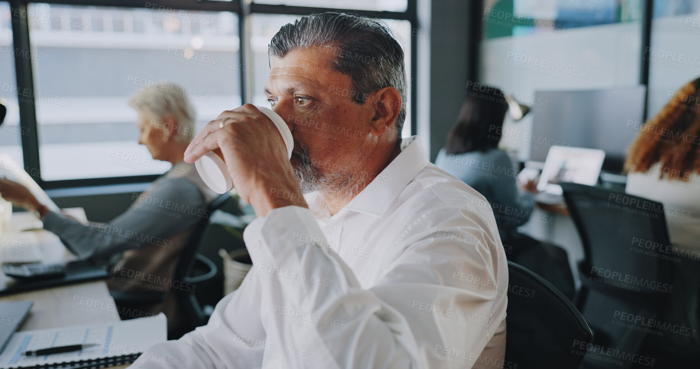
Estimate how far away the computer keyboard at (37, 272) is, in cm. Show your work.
Edge pixels: (4, 272), (65, 272)
Real span parallel to the image plane ≈ 18.9 cm
Apparent span = 65 - 4 = 61 px
Focal length ≈ 490 px
Distance = focal length * real span / apparent span = 490 * 18.9 / 61 = 151.8 cm
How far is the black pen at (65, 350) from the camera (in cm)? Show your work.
Edge pixels: (24, 354), (97, 344)
Real span parallel to the image plane ≈ 15.5 cm
Apparent span = sqrt((97 - 24)^2 + (354 - 344)^2) = 74 px
Distance = focal length * real span / apparent span = 490 * 15.5 / 74 = 102.6 cm
